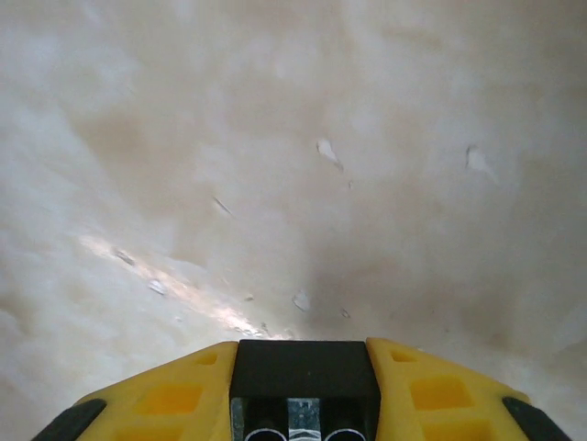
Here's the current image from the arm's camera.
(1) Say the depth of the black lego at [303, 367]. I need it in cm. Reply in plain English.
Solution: As far as I can tell, the black lego at [303, 367] is 7.6cm from the camera.
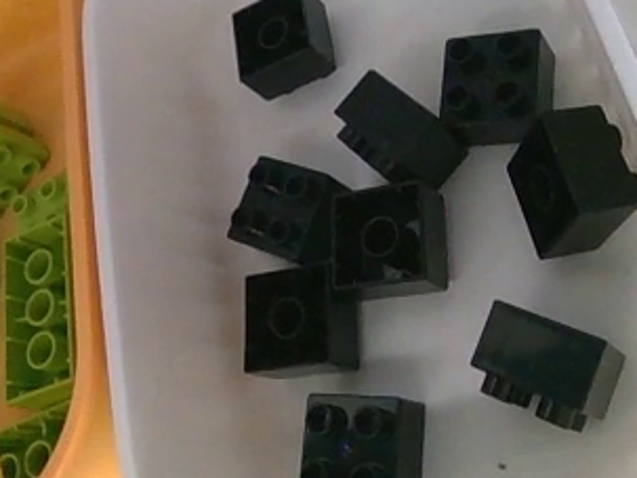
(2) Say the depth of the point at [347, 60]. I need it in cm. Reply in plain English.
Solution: As far as I can tell, the point at [347, 60] is 30.7cm from the camera.
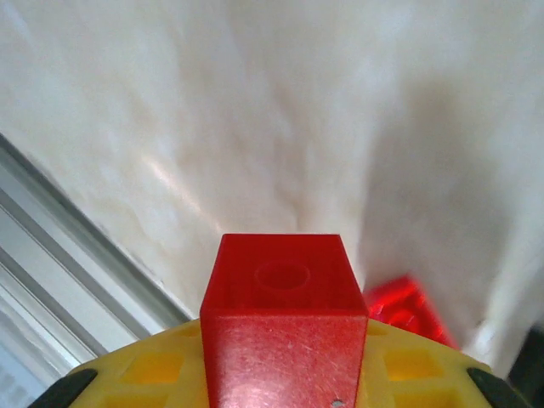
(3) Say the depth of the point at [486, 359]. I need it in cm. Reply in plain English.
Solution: As far as I can tell, the point at [486, 359] is 16.5cm from the camera.
